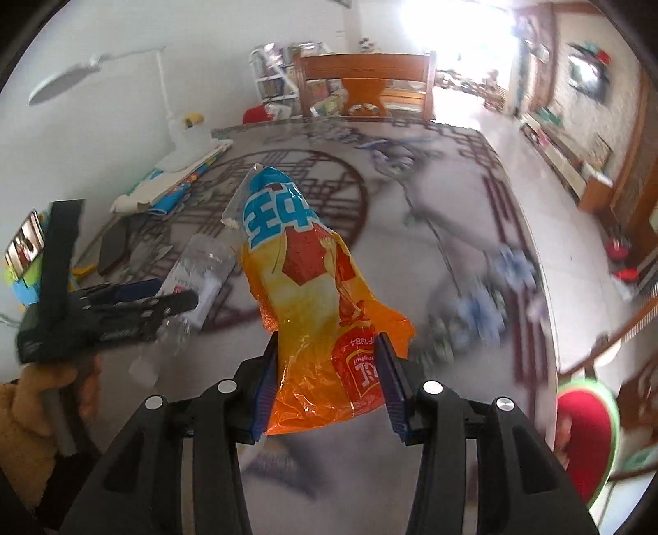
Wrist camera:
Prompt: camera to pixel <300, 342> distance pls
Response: Pixel <300, 342> sits about 97 mm away.

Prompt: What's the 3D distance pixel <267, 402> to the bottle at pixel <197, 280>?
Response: roughly 185 mm

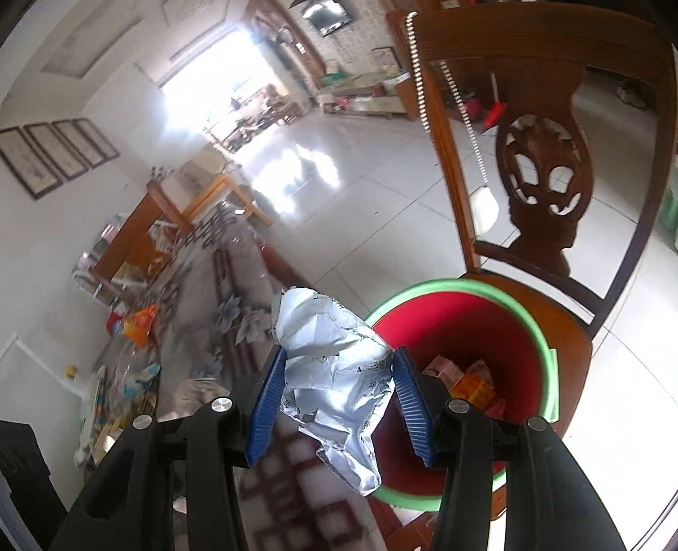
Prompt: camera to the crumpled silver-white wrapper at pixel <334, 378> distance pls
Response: The crumpled silver-white wrapper at pixel <334, 378> sits about 113 mm away.

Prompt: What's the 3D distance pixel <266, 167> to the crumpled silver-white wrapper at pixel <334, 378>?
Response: roughly 3628 mm

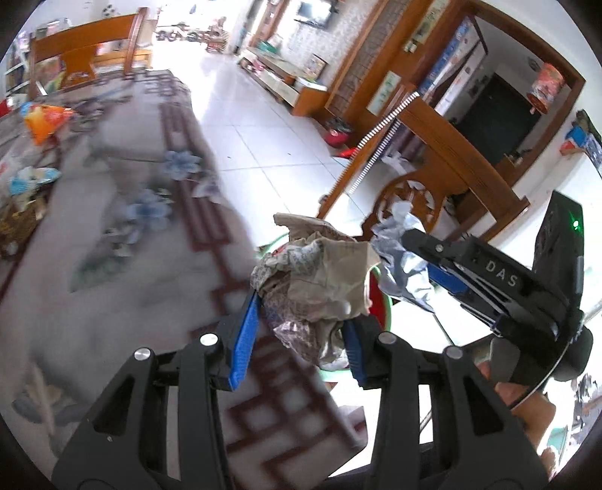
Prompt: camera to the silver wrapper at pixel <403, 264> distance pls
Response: The silver wrapper at pixel <403, 264> sits about 170 mm away.

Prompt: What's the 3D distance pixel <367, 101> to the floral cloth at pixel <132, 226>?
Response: roughly 2408 mm

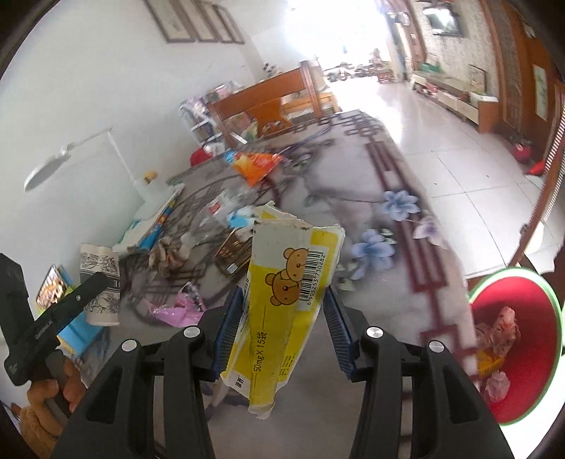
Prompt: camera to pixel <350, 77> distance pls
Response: Pixel <350, 77> sits about 3800 mm away.

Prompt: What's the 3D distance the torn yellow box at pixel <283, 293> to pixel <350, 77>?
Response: roughly 5470 mm

